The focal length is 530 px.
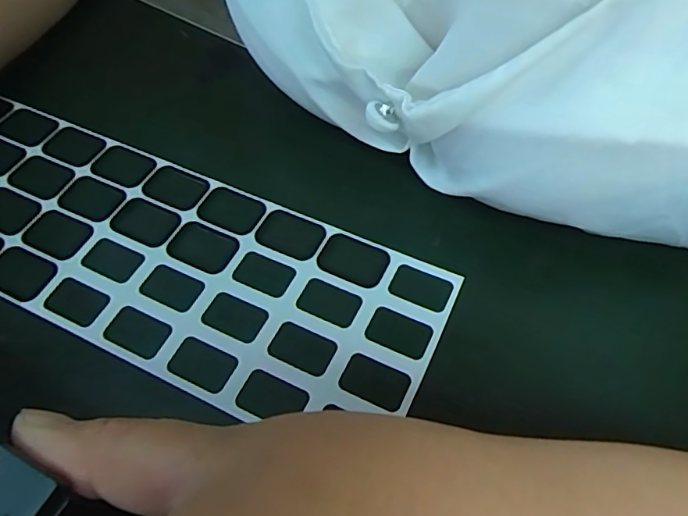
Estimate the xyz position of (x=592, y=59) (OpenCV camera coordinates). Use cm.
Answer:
(6.1, -4.9, 12.6)

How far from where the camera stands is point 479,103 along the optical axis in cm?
14.5

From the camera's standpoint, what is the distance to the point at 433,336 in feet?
0.569

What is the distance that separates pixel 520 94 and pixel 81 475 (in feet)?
0.447

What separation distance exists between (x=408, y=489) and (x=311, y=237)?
119 millimetres

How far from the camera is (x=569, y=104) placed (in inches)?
5.25

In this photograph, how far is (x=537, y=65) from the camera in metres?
0.133

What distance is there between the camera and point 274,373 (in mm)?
172

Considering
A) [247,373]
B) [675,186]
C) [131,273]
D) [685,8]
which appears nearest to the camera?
[685,8]

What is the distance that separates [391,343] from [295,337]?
0.105 ft

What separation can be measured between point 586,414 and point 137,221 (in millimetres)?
194

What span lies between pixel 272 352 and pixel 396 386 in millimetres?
42

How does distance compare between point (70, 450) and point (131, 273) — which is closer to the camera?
point (70, 450)

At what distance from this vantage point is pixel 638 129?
0.128m

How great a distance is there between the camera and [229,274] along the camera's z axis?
0.192 meters

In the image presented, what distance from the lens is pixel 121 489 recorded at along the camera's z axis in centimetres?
11.1

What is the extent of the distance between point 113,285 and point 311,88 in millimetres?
99

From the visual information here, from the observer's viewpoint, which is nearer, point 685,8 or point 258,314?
point 685,8

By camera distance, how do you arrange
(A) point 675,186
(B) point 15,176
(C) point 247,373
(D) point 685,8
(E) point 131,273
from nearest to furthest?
(D) point 685,8
(A) point 675,186
(C) point 247,373
(E) point 131,273
(B) point 15,176

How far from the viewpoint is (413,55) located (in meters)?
0.171

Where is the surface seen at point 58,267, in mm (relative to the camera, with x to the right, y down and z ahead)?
(-102, 3, 196)

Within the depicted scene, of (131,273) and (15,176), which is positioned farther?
(15,176)

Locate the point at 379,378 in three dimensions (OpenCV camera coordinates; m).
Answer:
(0.011, 0.038, 0.168)
